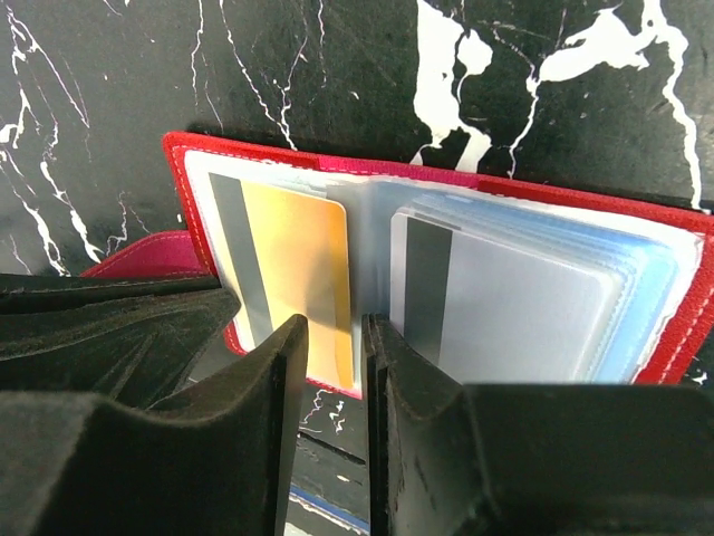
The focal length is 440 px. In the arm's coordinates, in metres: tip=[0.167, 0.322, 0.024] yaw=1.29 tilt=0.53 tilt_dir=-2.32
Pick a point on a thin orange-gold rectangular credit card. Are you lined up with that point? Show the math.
Thin orange-gold rectangular credit card: at (286, 237)
Where the gripper would land: (337, 316)
Error right in the image ≈ -0.018 m
Error up in the image ≈ 0.027 m
Image right, in the arm's axes = (cos(yaw), sin(yaw)) = (cos(1.29), sin(1.29)) = (0.277, 0.961)
Image up, in the arm's axes = (-sin(yaw), cos(yaw)) = (-0.961, 0.277)
Move = error right × image right + error up × image up = -0.018 × (0.277, 0.961) + 0.027 × (-0.961, 0.277) = (-0.031, -0.010) m
New position = tip + move = (0.167, 0.322) + (-0.031, -0.010) = (0.136, 0.312) m
Length of the move = √((-0.031)² + (-0.010)²) = 0.033 m
Lined up (within 0.02 m)? 0.033 ≥ 0.02, so no
